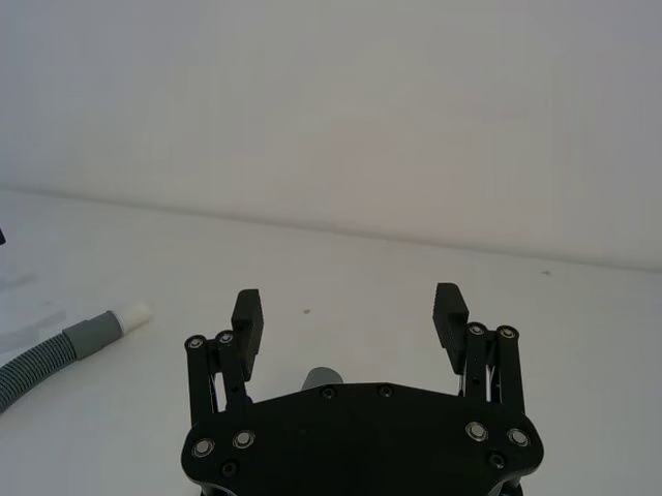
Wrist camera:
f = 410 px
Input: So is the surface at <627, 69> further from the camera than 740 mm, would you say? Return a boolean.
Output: False
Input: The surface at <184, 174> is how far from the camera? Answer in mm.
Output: Around 550 mm.
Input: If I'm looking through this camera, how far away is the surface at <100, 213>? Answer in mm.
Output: Around 547 mm.
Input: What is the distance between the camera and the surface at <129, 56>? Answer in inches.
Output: Around 18.5 in.
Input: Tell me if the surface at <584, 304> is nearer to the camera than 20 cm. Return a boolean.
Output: False
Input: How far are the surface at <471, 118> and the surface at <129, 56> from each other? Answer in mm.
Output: Around 393 mm.
